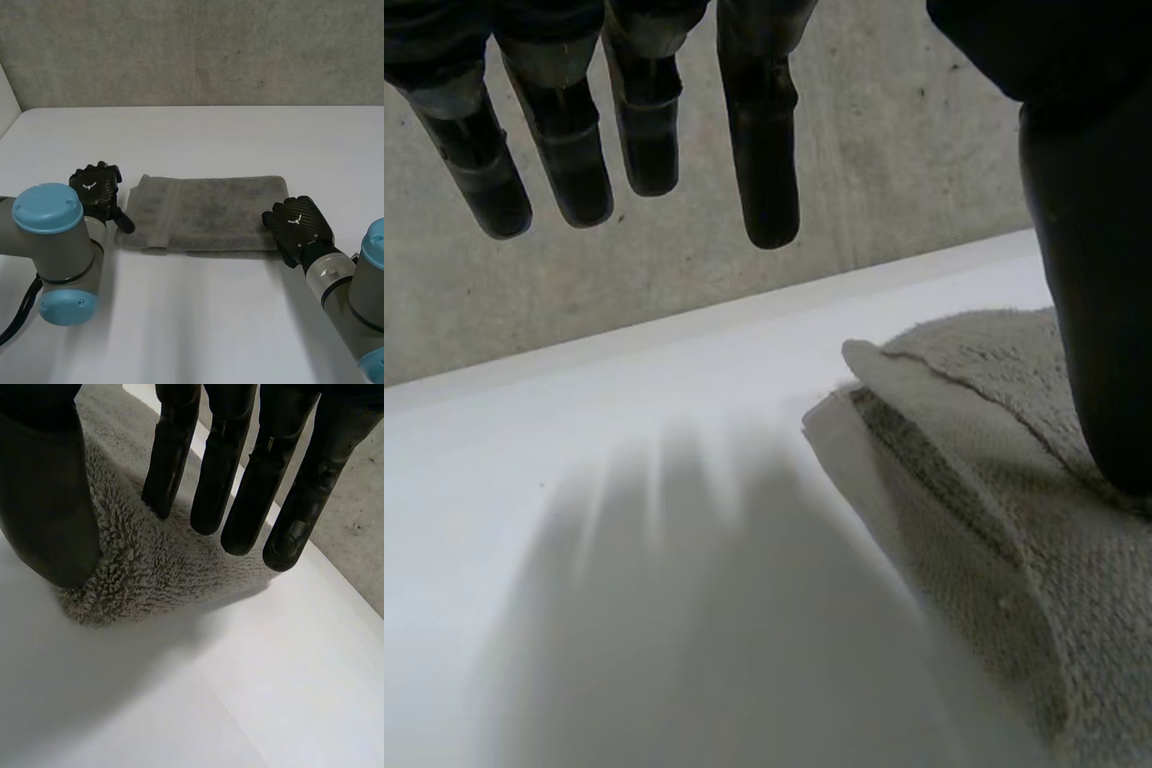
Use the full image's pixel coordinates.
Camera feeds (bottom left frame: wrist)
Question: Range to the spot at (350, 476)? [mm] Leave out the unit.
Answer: 593

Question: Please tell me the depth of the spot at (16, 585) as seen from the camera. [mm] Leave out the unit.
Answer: 116

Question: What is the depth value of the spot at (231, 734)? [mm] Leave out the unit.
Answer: 144

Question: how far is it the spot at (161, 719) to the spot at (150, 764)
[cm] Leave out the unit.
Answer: 1.7

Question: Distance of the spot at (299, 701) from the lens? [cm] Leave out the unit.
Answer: 19.9

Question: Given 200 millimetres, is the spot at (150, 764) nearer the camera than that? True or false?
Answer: True

